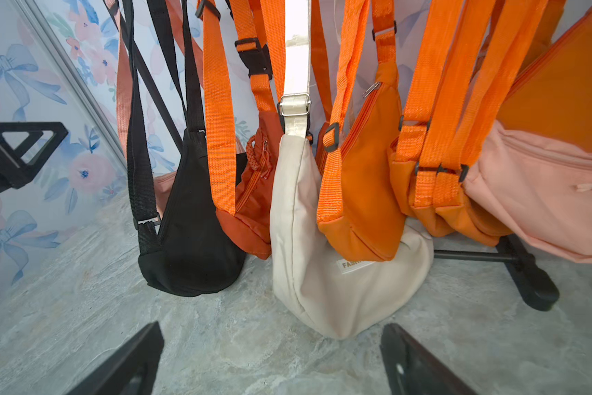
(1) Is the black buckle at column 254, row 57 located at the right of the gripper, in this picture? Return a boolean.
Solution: false
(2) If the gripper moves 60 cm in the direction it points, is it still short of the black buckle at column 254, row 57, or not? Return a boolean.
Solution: false
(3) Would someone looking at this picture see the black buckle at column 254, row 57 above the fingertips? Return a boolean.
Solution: true
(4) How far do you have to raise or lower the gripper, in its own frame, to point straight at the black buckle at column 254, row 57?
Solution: up 12.0 cm
